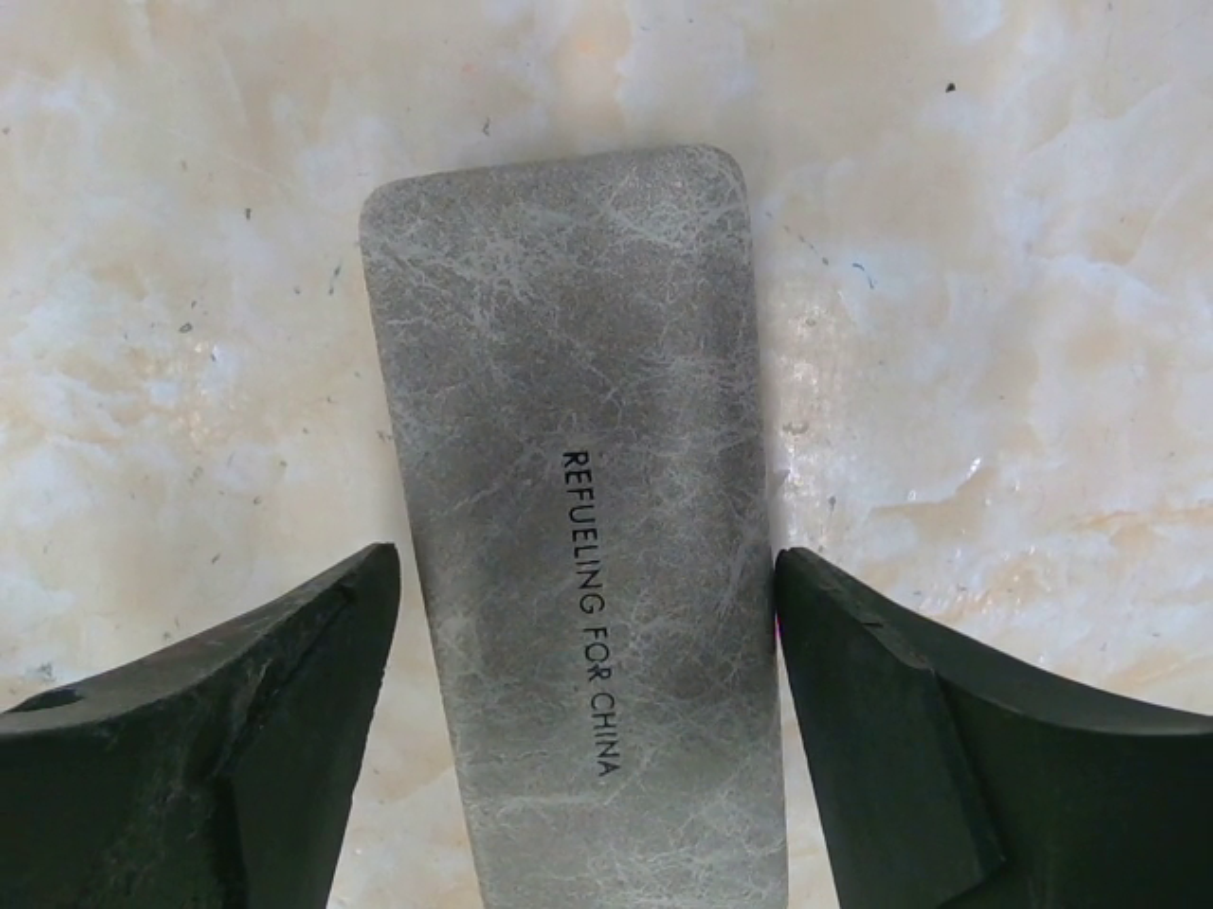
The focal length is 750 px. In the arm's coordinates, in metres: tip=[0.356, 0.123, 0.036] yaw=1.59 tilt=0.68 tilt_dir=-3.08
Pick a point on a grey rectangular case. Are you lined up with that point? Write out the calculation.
Grey rectangular case: at (579, 514)
Going straight down, the gripper lands at: (587, 561)
Offset right in the picture ≈ -0.001 m
Offset up in the picture ≈ 0.014 m
Picture right, in the arm's axes = (cos(yaw), sin(yaw)) = (cos(1.59), sin(1.59)) = (-0.019, 1.000)
Picture up, in the arm's axes = (-sin(yaw), cos(yaw)) = (-1.000, -0.019)
Move = offset right * picture right + offset up * picture up = -0.001 * (-0.019, 1.000) + 0.014 * (-1.000, -0.019) = (-0.014, -0.001) m
New position = tip + move = (0.356, 0.123) + (-0.014, -0.001) = (0.342, 0.122) m
Distance to move = sqrt((-0.014)^2 + (-0.001)^2) = 0.014 m
Lined up (within 0.02 m)? 0.014 < 0.02, so yes
